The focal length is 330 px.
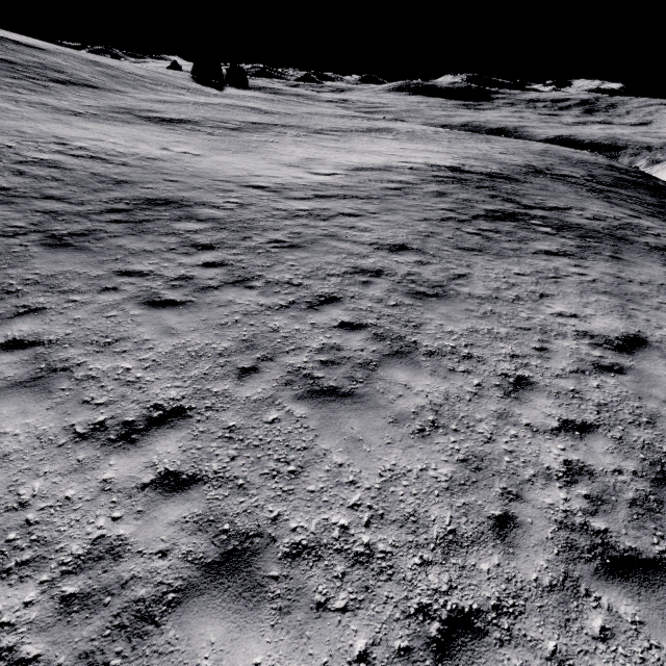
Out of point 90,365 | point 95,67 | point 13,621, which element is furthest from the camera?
point 95,67

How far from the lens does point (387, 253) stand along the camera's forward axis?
998 centimetres

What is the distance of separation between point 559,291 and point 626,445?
5.37 metres

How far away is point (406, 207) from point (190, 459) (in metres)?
13.0

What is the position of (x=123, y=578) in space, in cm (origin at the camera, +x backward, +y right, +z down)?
(-320, -201, 235)

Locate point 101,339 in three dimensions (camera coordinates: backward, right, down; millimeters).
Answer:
(-5879, -4088, 119)

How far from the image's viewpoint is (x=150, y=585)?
3.17m

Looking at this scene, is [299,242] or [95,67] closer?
[299,242]

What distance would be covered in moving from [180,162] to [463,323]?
16.4m

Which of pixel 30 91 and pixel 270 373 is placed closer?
pixel 270 373

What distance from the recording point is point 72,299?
22.3 ft

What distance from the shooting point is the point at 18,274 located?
7.31m

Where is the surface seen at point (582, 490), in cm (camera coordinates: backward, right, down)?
(-434, 325, 206)

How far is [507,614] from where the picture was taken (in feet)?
10.6

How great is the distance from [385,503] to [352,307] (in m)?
4.31

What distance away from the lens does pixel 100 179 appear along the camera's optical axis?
42.7 ft

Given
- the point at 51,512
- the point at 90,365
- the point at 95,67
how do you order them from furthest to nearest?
the point at 95,67
the point at 90,365
the point at 51,512

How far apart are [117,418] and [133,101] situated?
131 ft

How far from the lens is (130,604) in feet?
10.00

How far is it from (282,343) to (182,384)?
182 centimetres

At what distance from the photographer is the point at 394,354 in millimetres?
6230

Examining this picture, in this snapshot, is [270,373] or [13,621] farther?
[270,373]

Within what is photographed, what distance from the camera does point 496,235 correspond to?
1252cm
